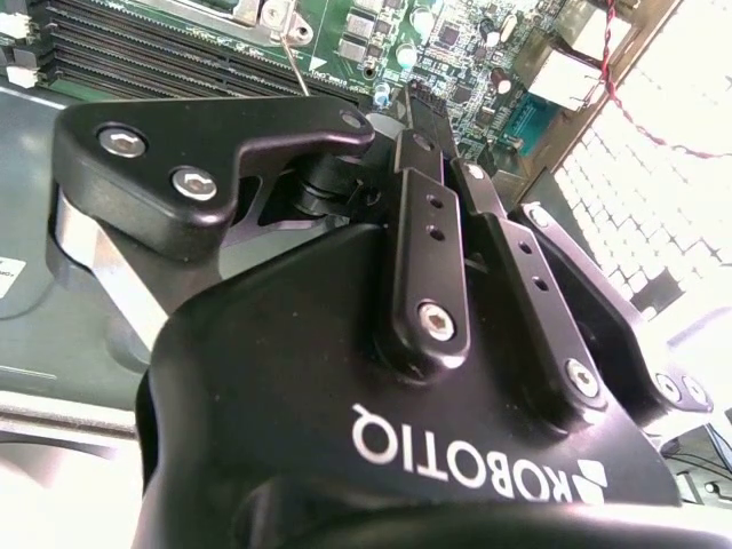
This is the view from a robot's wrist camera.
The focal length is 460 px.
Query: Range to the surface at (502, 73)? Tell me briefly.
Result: The z-distance from the camera to the surface at (502, 73) is 7.8 in.
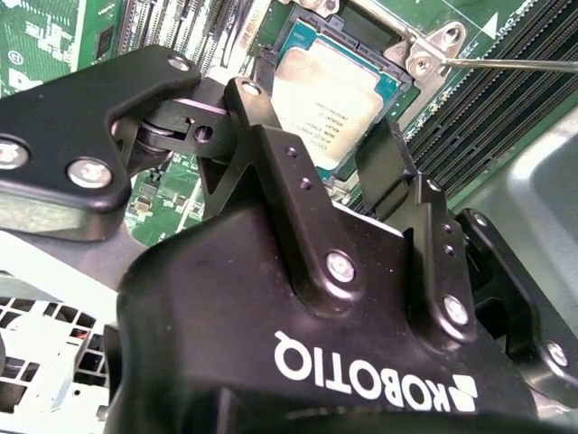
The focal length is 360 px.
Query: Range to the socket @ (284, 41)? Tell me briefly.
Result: The z-distance from the camera to the socket @ (284, 41) is 5.0 in.
